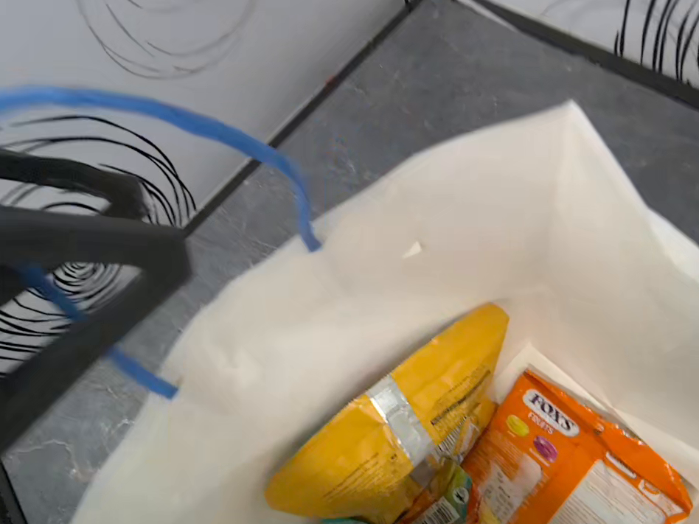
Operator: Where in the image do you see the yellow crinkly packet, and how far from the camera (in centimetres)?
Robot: x=388, y=416, 26.5 centimetres
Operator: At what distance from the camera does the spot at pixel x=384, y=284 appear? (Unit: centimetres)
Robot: Approximately 22.2 centimetres
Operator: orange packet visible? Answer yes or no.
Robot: Yes
